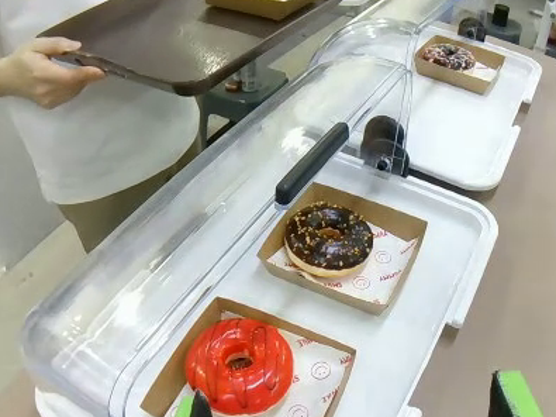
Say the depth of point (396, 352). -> The depth is 453 millimetres.
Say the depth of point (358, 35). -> The depth is 527 millimetres.
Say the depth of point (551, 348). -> The depth is 454 millimetres.
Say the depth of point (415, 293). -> The depth is 501 millimetres.
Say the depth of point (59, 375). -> The depth is 272 millimetres.
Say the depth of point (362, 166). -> The depth is 615 millimetres.
